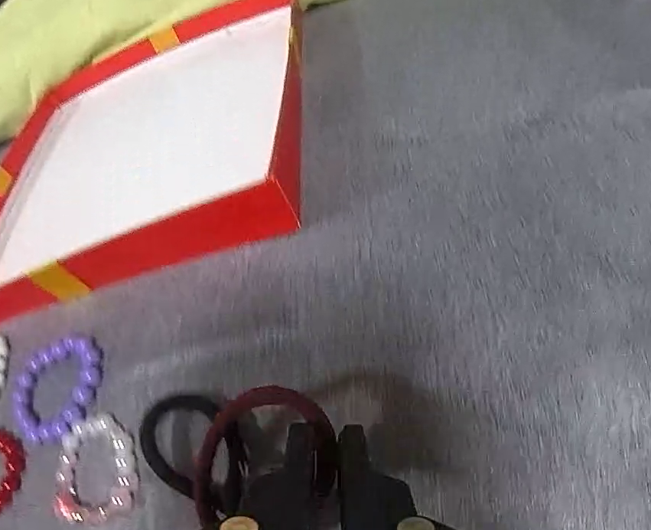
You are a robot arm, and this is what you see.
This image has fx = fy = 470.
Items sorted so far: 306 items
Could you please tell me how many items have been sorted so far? 306 items
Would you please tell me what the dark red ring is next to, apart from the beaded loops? A black ring and the gripper
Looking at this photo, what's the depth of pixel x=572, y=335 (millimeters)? 140 mm
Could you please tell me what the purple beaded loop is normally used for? It is normally worn around the wrist as a bracelet.
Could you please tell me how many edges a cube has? A cube has twelve edges.
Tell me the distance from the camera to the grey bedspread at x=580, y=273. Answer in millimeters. 153 mm
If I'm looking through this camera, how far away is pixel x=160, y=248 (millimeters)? 205 mm
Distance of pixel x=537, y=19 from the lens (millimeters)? 274 mm
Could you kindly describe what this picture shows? A gripper holds a dark red ring above a grey fabric surface, with a black ring, several beaded loops and an open box with a white interior nearby.
